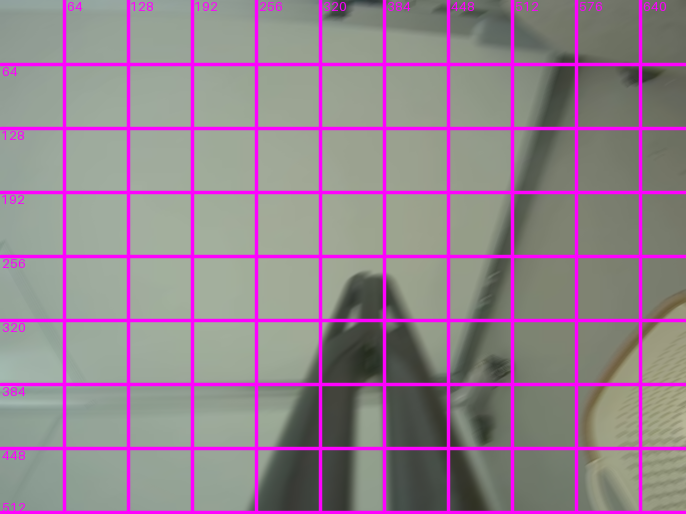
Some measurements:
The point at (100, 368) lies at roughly 105.6 cm from the camera.
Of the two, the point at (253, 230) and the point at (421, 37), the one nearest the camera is the point at (421, 37).
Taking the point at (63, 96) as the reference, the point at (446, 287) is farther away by 28.2 cm.
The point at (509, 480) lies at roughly 91.6 cm from the camera.
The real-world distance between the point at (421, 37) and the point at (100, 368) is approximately 121.3 cm.
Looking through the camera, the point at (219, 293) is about 91.8 cm away.
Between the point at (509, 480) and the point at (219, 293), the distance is 92.1 cm.
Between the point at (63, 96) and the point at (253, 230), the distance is 43.0 cm.
